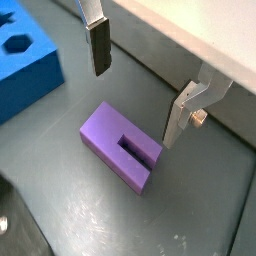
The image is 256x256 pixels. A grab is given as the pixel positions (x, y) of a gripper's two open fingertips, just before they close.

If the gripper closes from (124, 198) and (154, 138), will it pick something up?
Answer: Yes

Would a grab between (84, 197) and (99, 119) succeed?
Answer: No

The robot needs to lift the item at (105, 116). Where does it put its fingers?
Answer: [[98, 174], [138, 123]]

